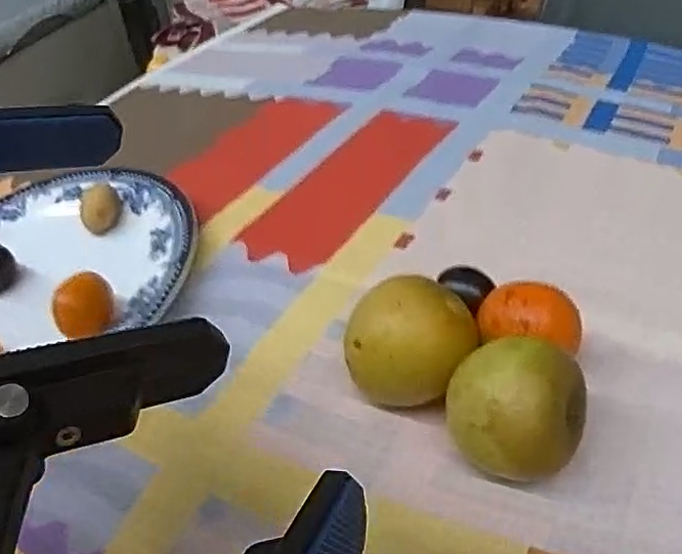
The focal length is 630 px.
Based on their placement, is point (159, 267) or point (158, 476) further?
point (159, 267)

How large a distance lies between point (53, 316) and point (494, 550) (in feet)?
0.74

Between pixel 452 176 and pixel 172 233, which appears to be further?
pixel 452 176

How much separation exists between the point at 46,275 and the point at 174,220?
85 mm

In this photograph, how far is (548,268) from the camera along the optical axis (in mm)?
296

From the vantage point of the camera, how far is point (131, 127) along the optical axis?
0.49m

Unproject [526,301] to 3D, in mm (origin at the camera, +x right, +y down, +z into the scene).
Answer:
(68, 9, 226)

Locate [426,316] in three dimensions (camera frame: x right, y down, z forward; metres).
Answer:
(0.030, 0.014, 0.217)

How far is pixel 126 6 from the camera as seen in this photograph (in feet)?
6.05

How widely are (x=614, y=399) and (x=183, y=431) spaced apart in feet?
0.57

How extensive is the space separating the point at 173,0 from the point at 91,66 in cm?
35.2

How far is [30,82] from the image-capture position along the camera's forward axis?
70.56 inches

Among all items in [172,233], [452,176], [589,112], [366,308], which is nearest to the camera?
[366,308]

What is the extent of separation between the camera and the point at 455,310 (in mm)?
223

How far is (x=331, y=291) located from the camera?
303 millimetres

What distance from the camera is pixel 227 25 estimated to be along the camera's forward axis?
1.41 metres

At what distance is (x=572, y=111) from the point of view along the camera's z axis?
1.415ft

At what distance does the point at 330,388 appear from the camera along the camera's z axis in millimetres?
256

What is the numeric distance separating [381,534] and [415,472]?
2.7 cm

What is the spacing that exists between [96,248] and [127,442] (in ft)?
0.48

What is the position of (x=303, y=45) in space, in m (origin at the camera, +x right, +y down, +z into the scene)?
(-0.047, -0.224, 0.595)

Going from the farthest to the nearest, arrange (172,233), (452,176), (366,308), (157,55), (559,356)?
(157,55) → (452,176) → (172,233) → (366,308) → (559,356)

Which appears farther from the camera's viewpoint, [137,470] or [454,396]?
[137,470]
